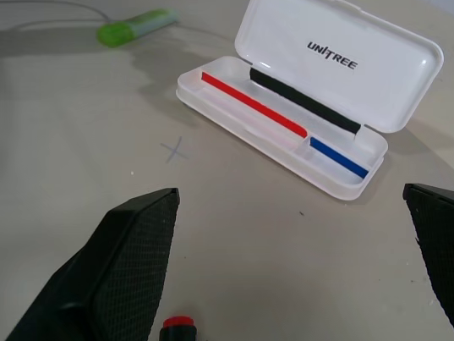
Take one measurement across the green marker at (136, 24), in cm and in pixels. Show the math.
Actual span ~ 2.4 cm
Endpoints: (134, 16), (139, 36)
Span in pixels = sqrt((139 - 134)**2 + (36 - 16)**2) = 21 px
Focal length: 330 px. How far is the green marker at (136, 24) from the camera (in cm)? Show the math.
Depth = focal length * actual span / span in pixels = 330 * 2.4 / 21 = 37.7 cm
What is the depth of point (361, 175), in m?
0.29
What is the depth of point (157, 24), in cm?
41.2
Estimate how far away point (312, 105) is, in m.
0.34
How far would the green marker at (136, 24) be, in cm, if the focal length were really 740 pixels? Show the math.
Depth = focal length * actual span / span in pixels = 740 * 2.4 / 21 = 84.6 cm
